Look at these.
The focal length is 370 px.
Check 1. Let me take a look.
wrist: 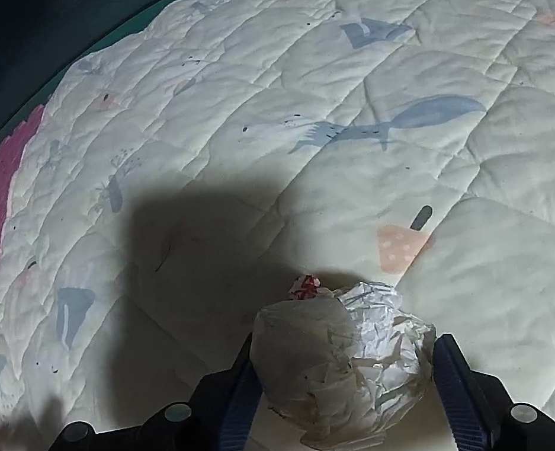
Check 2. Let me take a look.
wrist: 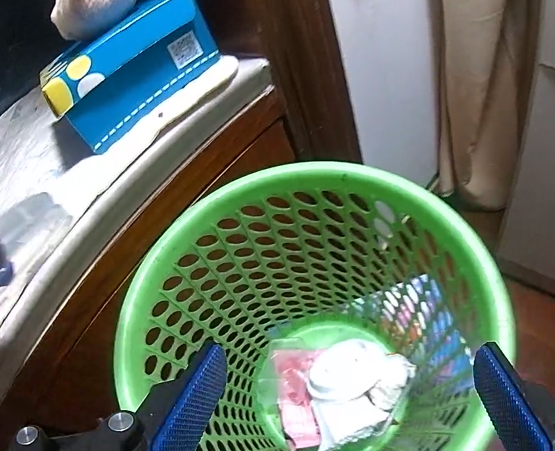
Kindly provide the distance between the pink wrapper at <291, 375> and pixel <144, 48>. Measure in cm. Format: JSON {"answer_cm": 37.2}
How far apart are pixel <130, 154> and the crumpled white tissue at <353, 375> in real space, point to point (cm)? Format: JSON {"answer_cm": 29.9}
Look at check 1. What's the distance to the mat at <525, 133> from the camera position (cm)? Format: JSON {"answer_cm": 14.4}
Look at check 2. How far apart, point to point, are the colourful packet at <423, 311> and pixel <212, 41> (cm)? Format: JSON {"answer_cm": 33.1}
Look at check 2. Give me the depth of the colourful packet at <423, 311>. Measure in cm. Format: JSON {"answer_cm": 31.3}
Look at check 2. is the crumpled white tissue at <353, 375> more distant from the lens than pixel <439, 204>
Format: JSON {"answer": true}
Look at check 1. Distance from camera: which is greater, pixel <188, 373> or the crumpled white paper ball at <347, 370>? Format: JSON {"answer": "pixel <188, 373>"}
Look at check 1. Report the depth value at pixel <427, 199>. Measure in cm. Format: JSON {"answer_cm": 15.1}
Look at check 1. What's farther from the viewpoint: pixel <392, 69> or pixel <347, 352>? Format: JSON {"answer": "pixel <392, 69>"}
